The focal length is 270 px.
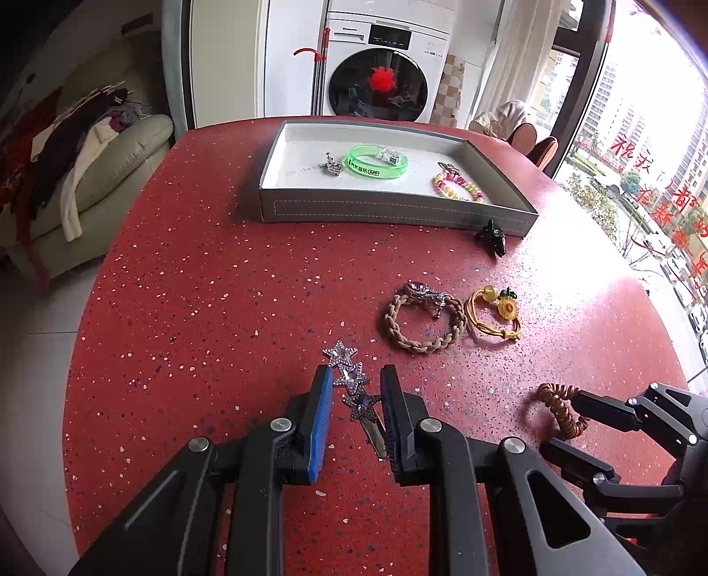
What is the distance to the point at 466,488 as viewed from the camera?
0.171 feet

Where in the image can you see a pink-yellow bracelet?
[458,186]

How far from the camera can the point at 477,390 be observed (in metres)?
0.158

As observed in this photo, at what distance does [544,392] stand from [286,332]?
181 millimetres

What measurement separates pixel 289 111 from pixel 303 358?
1.381 meters

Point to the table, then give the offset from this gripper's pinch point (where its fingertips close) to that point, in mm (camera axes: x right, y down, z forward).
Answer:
(199, 288), offset (-116, -46, 47)

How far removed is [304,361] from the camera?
0.515ft

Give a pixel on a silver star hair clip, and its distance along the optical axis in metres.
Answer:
(354, 385), 0.128 metres

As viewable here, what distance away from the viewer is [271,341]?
0.530ft

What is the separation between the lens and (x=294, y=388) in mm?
146

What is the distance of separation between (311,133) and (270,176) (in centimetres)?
15.8

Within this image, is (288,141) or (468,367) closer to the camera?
(468,367)

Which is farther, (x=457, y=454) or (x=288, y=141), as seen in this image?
(x=288, y=141)

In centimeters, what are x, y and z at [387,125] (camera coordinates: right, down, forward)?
(4.5, -26.2, 34.1)

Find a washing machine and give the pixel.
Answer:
[380,66]

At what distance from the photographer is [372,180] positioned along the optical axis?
0.282 metres

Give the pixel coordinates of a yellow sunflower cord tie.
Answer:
[495, 312]

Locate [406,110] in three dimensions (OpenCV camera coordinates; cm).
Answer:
(25.0, -97.9, 111.9)

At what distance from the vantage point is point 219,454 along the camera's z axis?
6.7 centimetres

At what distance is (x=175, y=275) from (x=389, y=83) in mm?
1340

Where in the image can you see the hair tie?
[559,410]

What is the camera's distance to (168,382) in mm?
135
